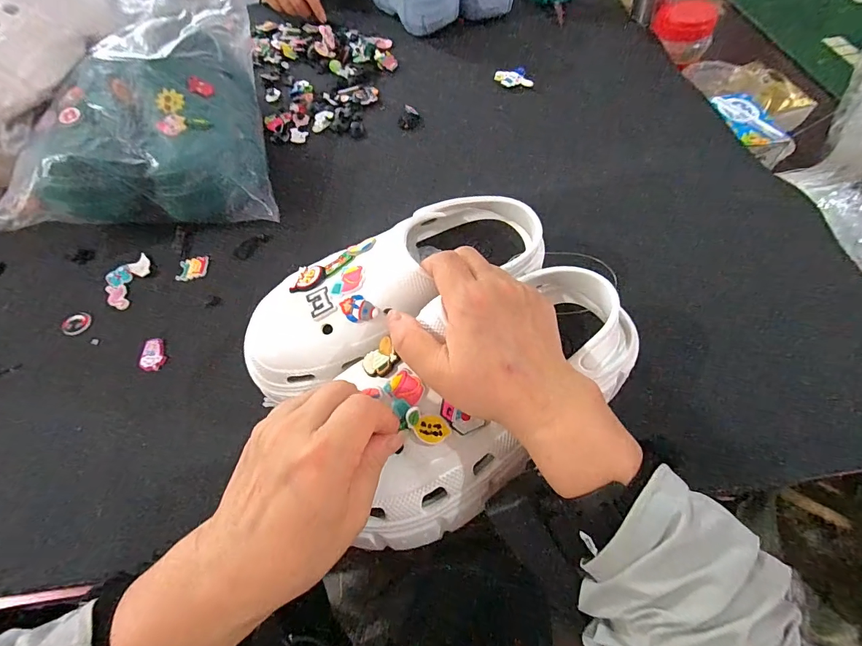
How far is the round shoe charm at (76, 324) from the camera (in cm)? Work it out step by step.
Endpoints: (61, 330), (92, 318)
Real size ≈ 3.4 cm
Apparent size = √((92 − 61)² + (330 − 318)²) = 33 px
Focal length ≈ 410 px
Depth = focal length × real size ÷ apparent size = 410 × 3.4 ÷ 33 = 42.2 cm
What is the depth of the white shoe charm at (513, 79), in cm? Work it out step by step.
Endpoints: (493, 80), (532, 80)
Real size ≈ 5.7 cm
Apparent size = 532 − 493 = 39 px
Depth = focal length × real size ÷ apparent size = 410 × 5.7 ÷ 39 = 59.9 cm
